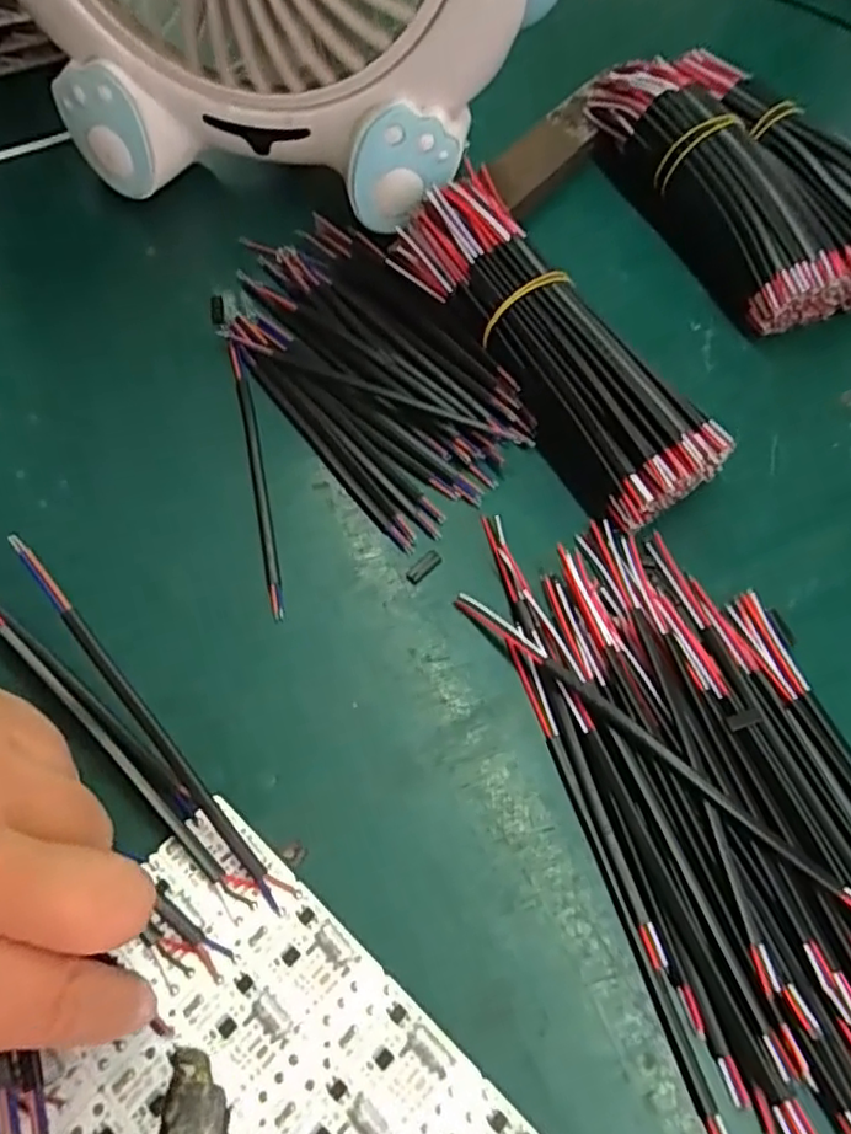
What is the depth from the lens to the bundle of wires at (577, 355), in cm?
33.5
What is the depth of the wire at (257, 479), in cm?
32.2
